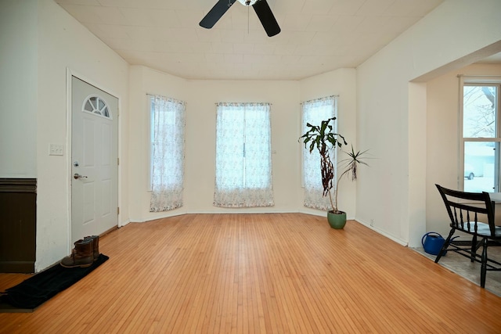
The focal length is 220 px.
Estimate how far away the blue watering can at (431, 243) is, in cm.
261.5
